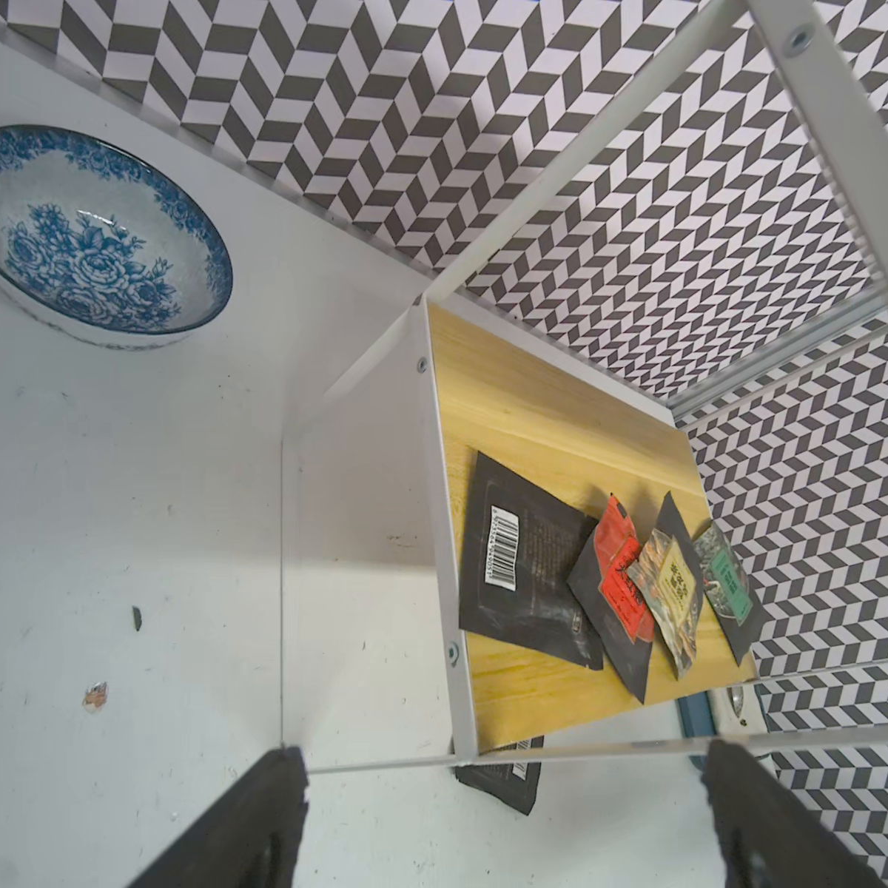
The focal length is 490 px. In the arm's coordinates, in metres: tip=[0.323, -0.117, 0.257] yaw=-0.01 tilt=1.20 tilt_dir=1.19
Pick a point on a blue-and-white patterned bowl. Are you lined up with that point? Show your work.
Blue-and-white patterned bowl: pixel (98, 245)
Going straight down, the gripper lands at: (145, 791)
Offset right in the image ≈ -0.119 m
Offset up in the image ≈ 0.257 m
Image right, in the arm's axes = (cos(yaw), sin(yaw)) = (cos(-0.01), sin(-0.01)) = (1.000, -0.010)
Image up, in the arm's axes = (-sin(yaw), cos(yaw)) = (0.010, 1.000)
Move = offset right × image right + offset up × image up = -0.119 × (1.000, -0.010) + 0.257 × (0.010, 1.000) = (-0.116, 0.258) m
Target = tip + move = (0.323, -0.117) + (-0.116, 0.258) = (0.207, 0.141) m
Distance to move = √((-0.116)² + 0.258²) = 0.283 m
Lined up (within 0.02 m)? 0.283 ≥ 0.02, so no
